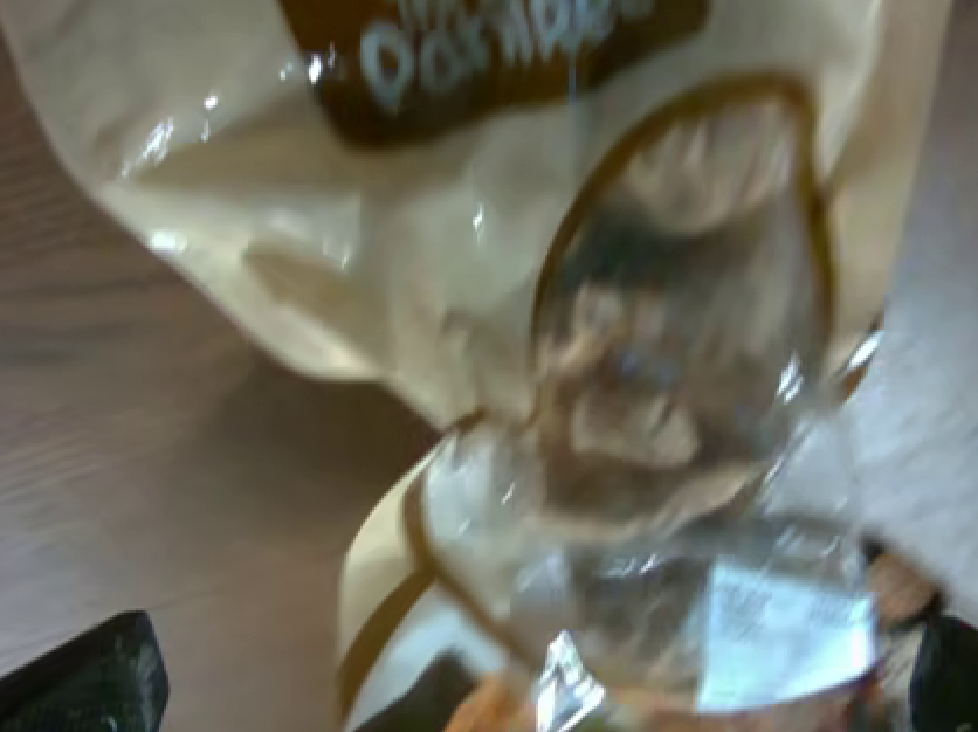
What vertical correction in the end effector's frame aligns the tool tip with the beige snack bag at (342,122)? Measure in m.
up by 0.058 m

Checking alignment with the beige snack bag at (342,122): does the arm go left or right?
left

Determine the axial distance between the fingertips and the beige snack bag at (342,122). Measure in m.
0.051 m

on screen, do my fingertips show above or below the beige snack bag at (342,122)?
below

